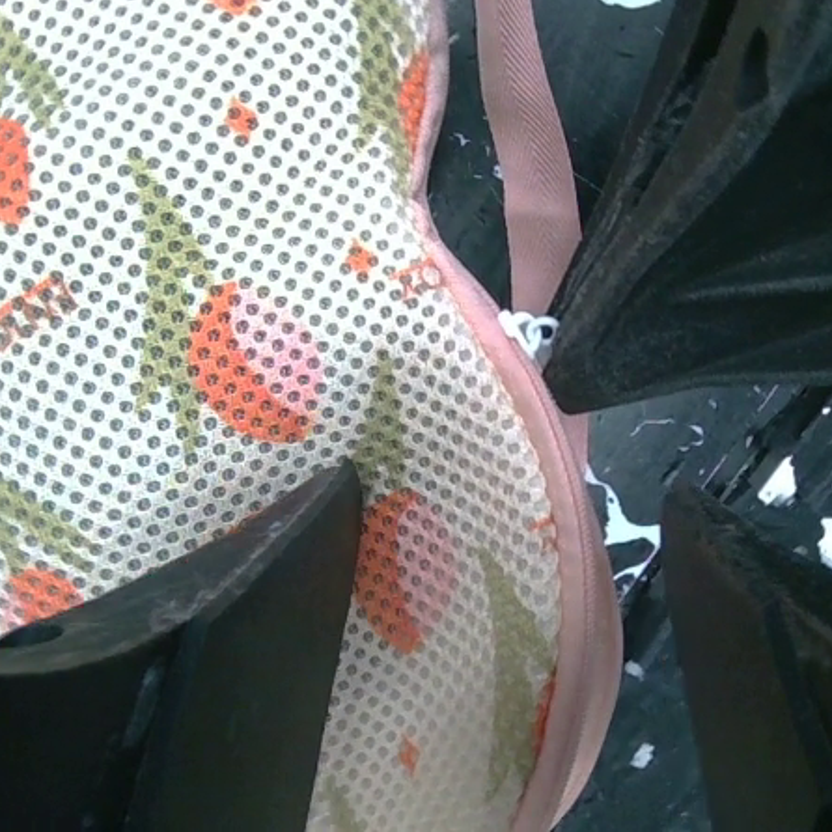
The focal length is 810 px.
**Question:** Out of the pink strap at (x=517, y=99) and the bag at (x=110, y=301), which is closer to the end effector?
**Answer:** The bag

